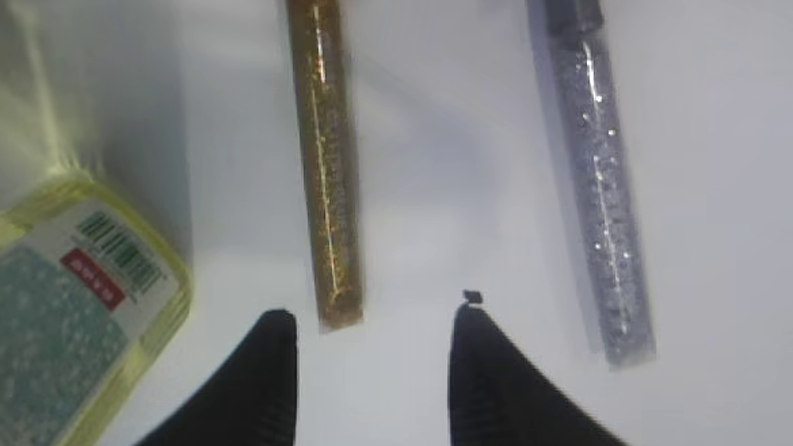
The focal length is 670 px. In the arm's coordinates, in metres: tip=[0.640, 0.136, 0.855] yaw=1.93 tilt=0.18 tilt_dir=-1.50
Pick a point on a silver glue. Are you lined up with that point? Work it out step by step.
Silver glue: at (597, 204)
Where the gripper would land: (416, 203)
Offset right in the image ≈ 0.049 m
Offset up in the image ≈ 0.005 m
Image right, in the arm's axes = (cos(yaw), sin(yaw)) = (cos(1.93), sin(1.93)) = (-0.352, 0.936)
Image up, in the arm's axes = (-sin(yaw), cos(yaw)) = (-0.936, -0.352)
Move = offset right × image right + offset up × image up = 0.049 × (-0.352, 0.936) + 0.005 × (-0.936, -0.352) = (-0.022, 0.044) m
New position = tip + move = (0.640, 0.136) + (-0.022, 0.044) = (0.618, 0.180) m
Distance to move = √((-0.022)² + 0.044²) = 0.049 m
Lined up (within 0.02 m)? 0.049 ≥ 0.02, so no
